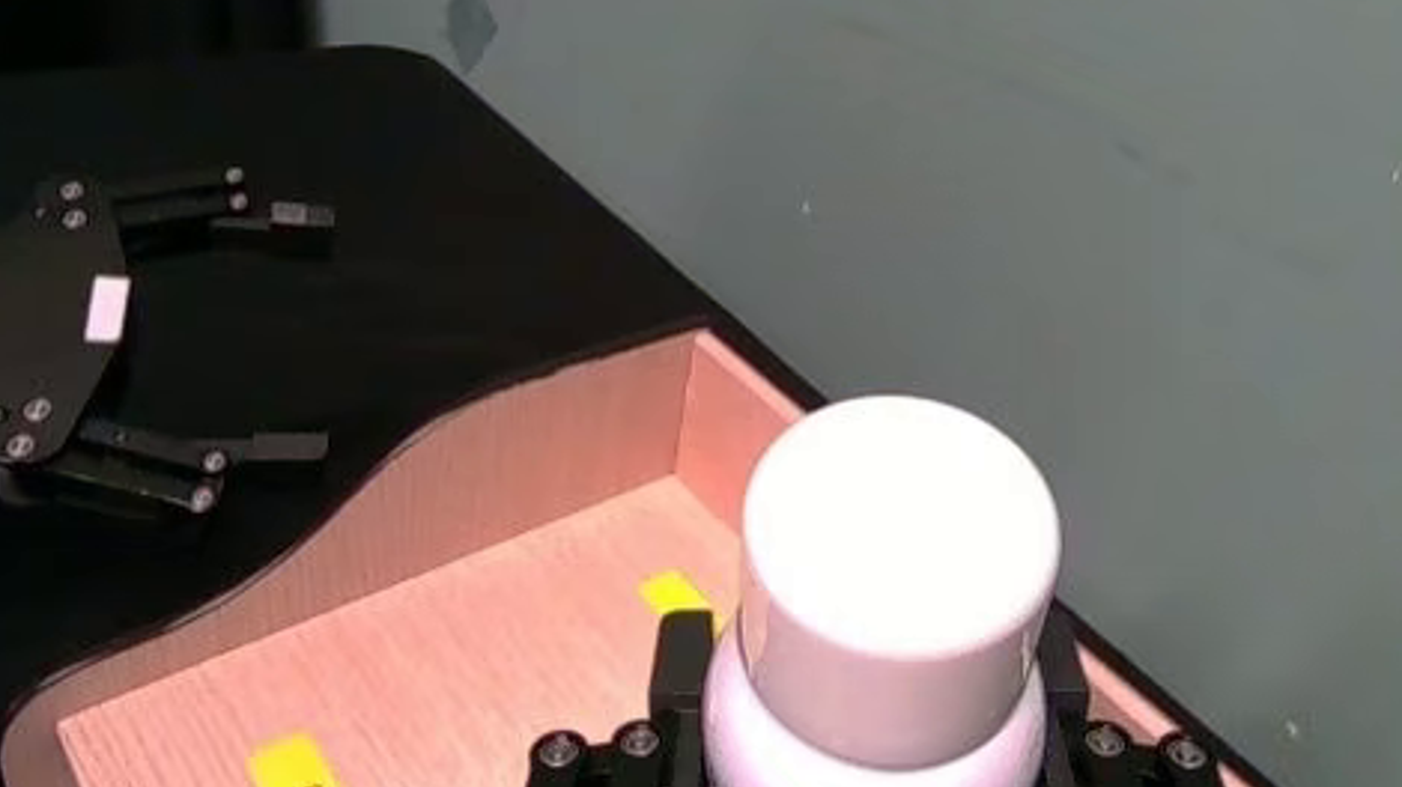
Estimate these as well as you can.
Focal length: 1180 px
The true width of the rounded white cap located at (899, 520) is 3 cm.
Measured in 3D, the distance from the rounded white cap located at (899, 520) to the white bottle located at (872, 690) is 2 cm.
